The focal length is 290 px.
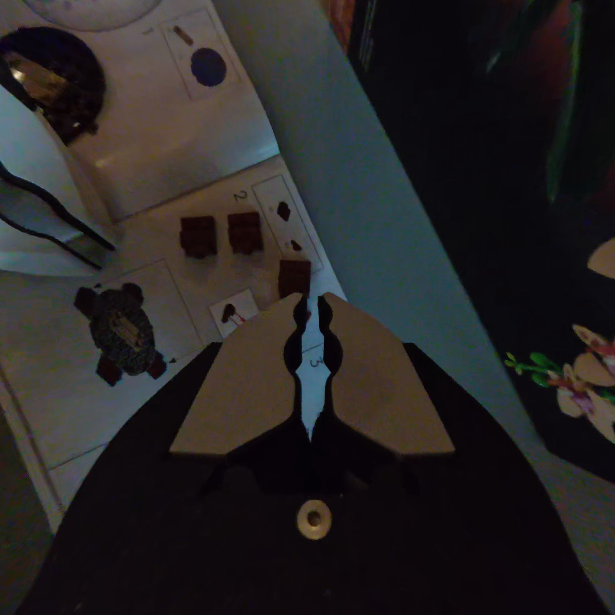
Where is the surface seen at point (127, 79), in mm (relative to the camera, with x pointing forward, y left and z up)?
(161, 94, 119)

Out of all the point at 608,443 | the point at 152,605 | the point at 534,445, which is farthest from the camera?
the point at 534,445

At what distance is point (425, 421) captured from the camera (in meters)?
0.07

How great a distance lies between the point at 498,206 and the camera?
4.26 inches

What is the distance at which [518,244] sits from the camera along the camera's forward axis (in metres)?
0.11

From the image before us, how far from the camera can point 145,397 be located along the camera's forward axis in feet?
0.48

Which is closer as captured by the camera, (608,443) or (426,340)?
(608,443)

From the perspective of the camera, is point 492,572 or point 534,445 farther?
point 534,445

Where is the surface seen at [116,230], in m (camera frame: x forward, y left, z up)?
(0.154, 0.097, 0.039)

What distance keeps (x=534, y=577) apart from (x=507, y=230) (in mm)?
106

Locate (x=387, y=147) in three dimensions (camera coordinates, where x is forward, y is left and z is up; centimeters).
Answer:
(16.0, -4.4, 8.7)

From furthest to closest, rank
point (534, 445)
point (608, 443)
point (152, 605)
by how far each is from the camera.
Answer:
point (534, 445) > point (608, 443) > point (152, 605)

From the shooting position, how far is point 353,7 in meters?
0.14

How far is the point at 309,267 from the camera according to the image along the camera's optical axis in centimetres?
15.1

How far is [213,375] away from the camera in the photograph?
83mm

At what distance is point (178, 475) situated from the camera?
0.06 metres

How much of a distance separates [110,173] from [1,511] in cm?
17.4

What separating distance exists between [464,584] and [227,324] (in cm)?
13.2

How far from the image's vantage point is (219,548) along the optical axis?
4.5 centimetres

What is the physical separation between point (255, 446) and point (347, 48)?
0.20 metres

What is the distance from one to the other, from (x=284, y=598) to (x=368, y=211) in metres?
0.15

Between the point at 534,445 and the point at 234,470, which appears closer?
the point at 234,470

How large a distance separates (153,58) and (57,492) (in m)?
0.23
